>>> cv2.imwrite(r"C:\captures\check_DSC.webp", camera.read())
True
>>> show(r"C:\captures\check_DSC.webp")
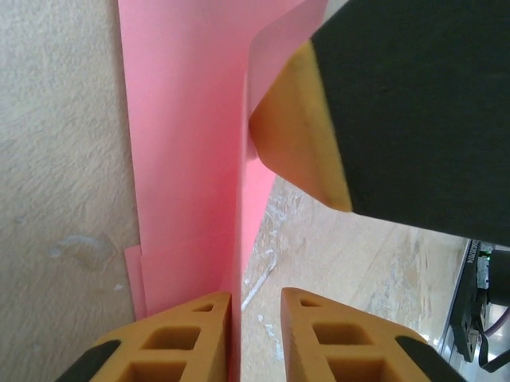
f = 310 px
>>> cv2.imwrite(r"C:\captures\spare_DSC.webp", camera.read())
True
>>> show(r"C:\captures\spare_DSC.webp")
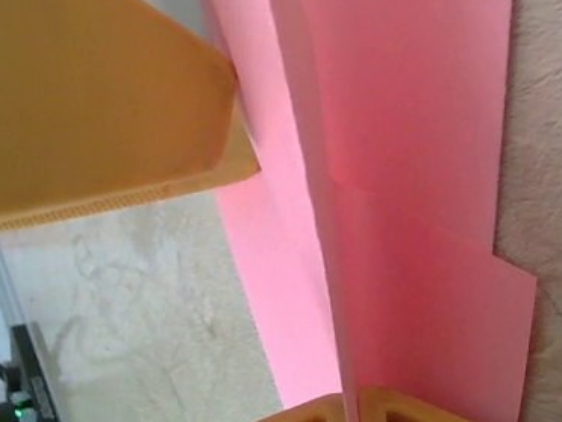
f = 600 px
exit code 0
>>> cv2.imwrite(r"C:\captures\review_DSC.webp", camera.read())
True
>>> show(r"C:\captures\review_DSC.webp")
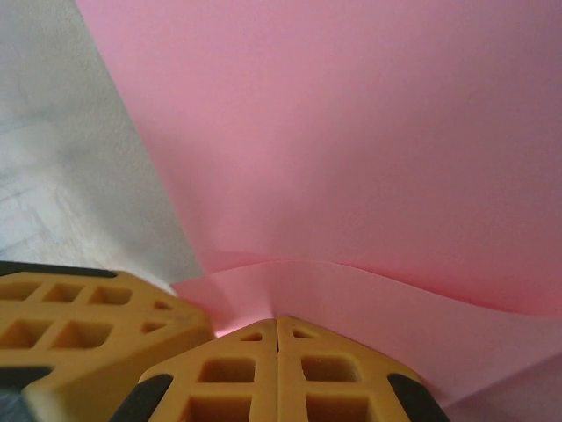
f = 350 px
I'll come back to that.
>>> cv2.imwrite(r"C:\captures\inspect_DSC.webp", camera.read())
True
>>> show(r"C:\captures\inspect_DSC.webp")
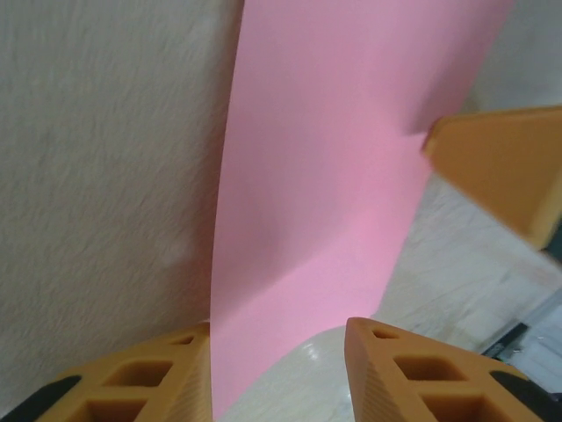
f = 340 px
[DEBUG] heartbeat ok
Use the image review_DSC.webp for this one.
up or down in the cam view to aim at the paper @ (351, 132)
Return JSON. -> {"estimate": "up"}
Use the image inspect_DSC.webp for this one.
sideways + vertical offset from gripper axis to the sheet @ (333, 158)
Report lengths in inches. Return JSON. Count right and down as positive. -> {"right_in": 0.6, "down_in": -1.6}
